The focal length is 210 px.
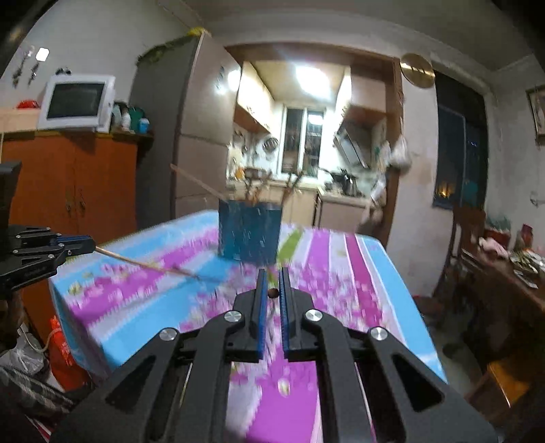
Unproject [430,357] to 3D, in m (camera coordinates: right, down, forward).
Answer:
(0.234, 0.198, 0.198)

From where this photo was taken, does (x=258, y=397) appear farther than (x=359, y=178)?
No

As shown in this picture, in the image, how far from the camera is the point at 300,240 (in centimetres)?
68.9

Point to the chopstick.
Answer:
[146, 265]

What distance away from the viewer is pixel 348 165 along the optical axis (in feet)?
10.83

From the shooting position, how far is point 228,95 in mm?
1272

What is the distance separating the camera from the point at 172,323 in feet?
0.84

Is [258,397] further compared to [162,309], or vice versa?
[162,309]

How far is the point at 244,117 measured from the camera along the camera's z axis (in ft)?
8.20

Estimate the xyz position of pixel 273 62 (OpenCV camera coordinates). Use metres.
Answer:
(-0.005, -2.000, 1.987)

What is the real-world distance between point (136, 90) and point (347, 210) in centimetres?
197.7

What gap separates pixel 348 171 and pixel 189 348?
3.49 meters

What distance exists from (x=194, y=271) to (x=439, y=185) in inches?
74.71

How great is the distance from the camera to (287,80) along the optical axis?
8.276 feet

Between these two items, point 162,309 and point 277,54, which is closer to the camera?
point 162,309

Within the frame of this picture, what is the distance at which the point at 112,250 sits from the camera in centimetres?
42.7

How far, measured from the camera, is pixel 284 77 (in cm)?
241.1

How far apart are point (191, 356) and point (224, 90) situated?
1.55 m
